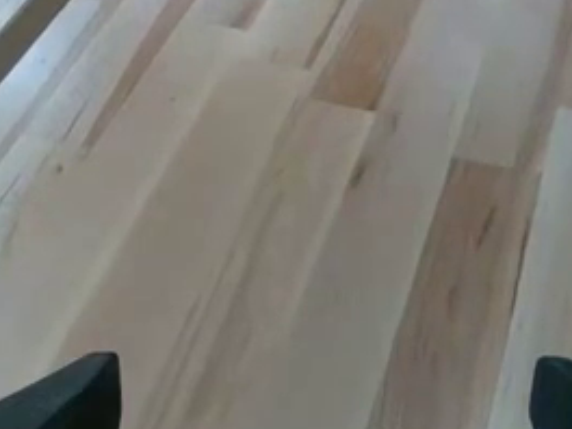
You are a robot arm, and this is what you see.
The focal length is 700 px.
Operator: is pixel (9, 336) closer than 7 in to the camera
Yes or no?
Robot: no
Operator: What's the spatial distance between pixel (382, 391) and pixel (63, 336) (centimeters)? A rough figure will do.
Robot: about 14 cm
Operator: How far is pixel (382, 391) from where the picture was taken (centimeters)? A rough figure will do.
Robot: about 28 cm
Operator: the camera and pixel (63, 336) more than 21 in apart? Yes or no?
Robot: no
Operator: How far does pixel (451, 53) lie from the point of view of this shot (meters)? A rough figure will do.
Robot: about 0.41 m
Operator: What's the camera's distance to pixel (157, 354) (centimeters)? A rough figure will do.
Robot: about 30 cm
